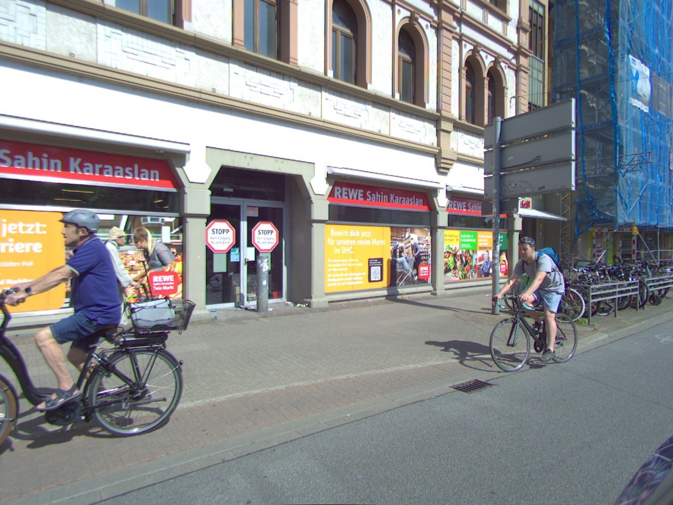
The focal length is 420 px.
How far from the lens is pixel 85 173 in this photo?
688cm

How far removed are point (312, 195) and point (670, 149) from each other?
2119 cm

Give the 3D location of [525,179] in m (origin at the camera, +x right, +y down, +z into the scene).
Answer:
(4.07, -1.52, 9.01)

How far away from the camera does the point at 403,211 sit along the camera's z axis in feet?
45.8

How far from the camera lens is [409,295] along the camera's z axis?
12.1 meters

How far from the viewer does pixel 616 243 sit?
22715 mm

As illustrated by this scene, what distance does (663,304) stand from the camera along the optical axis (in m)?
11.4

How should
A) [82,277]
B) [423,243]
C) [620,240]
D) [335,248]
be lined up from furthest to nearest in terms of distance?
[620,240]
[423,243]
[335,248]
[82,277]

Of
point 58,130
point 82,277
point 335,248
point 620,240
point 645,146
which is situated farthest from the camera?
point 620,240

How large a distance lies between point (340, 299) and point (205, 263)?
3.62m

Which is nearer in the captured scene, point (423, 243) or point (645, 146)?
point (423, 243)

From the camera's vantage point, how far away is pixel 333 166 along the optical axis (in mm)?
9976

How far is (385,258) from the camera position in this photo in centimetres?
1156

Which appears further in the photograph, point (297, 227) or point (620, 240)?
point (620, 240)

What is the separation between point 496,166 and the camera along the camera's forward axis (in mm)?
9399

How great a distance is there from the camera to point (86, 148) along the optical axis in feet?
22.4

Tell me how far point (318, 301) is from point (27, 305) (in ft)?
22.7

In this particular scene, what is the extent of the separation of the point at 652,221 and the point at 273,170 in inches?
763

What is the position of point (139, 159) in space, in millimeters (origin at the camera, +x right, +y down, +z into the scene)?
(-3536, -1604, 7415)

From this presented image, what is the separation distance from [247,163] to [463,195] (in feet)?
26.0

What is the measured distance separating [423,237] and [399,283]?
1.63 meters

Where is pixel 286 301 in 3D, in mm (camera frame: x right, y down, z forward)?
(-1241, 1154, 10307)

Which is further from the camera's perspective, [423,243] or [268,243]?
[423,243]
